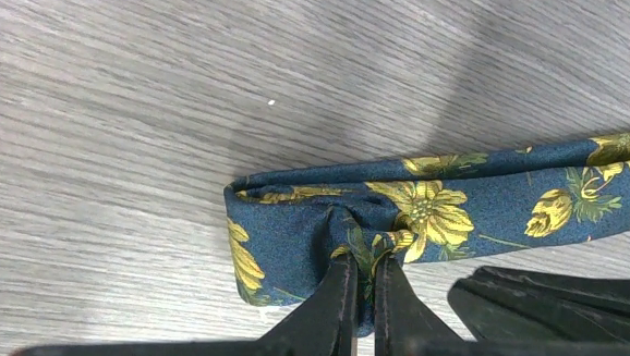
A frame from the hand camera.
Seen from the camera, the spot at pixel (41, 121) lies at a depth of 14.4 cm.
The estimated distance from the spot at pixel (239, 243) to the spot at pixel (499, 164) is 10.1 cm.
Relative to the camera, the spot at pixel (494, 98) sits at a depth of 16.8 cm.
